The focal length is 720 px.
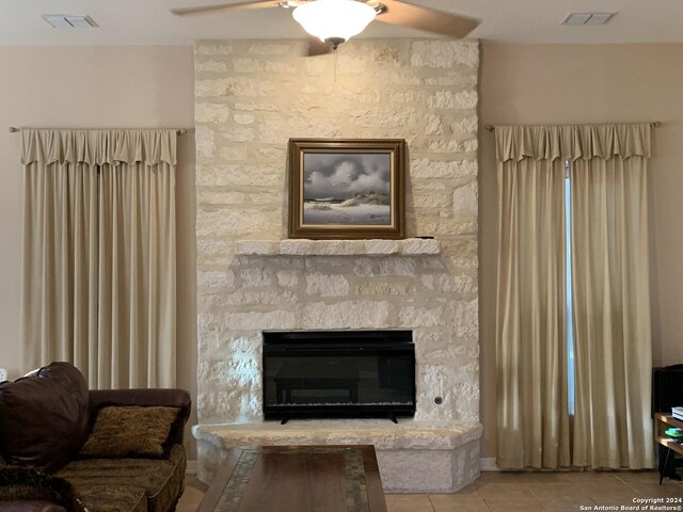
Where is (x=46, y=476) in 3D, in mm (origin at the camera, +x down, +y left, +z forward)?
(746, 999, 2426)

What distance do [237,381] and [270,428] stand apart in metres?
0.41

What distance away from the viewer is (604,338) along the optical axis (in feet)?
15.9

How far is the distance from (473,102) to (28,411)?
3.30 metres

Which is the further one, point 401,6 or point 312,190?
point 312,190

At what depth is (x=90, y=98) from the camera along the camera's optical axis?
4957mm

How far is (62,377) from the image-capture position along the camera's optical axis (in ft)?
12.2

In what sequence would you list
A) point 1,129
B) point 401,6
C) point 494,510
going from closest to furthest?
point 401,6
point 494,510
point 1,129

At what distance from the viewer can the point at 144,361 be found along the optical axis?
16.0 ft

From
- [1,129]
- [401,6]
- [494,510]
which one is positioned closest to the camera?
[401,6]

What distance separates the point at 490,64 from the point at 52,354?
3591 millimetres

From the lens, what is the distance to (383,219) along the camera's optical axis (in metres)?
4.79

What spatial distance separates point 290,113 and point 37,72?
5.83 feet

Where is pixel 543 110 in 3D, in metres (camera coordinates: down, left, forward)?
(-1.01, -1.41, 4.99)

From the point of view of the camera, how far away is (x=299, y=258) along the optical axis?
15.8ft

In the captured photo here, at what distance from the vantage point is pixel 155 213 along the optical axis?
191 inches

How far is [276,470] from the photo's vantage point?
3.19 metres

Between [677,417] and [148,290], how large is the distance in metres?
3.45

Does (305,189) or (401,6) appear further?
(305,189)

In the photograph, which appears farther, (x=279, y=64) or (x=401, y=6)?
(x=279, y=64)

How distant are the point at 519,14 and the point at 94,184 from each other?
9.75 feet

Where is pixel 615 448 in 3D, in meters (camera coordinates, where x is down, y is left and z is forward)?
(1.30, -1.84, 4.83)

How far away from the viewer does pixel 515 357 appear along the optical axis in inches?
191
